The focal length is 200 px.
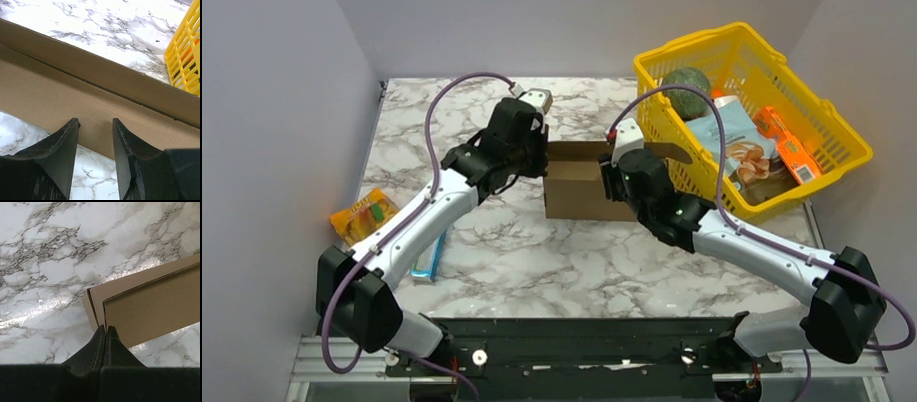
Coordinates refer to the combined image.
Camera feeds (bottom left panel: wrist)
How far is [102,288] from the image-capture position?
180 mm

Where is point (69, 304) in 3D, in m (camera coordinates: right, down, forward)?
(-0.051, 0.005, 0.346)

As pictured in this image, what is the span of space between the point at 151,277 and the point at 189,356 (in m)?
0.259

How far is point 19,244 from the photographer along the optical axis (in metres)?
0.340

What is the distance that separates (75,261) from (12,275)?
4.20 inches

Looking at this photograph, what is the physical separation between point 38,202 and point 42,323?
0.206 metres

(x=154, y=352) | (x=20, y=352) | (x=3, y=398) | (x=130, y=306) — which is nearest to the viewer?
(x=3, y=398)

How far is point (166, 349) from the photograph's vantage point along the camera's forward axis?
36.2cm

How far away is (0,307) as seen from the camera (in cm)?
33.4

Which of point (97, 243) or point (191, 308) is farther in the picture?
point (97, 243)

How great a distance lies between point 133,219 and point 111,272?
0.357 feet

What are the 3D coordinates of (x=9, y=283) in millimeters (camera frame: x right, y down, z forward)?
(-148, -30, 336)

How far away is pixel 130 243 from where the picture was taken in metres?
0.360

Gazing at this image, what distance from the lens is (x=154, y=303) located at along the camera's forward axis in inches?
6.88

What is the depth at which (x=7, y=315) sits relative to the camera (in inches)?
13.18

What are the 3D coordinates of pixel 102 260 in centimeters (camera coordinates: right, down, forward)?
(0.6, -7.4, 35.4)

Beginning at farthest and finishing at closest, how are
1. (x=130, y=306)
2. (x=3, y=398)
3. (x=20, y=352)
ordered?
(x=20, y=352), (x=130, y=306), (x=3, y=398)

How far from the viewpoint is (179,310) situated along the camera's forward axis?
17.7 cm

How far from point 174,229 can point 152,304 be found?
0.261 m

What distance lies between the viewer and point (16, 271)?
0.338m

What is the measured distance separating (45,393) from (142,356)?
0.348 metres

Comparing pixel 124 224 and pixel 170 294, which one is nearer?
pixel 170 294

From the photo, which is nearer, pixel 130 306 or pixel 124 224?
pixel 130 306
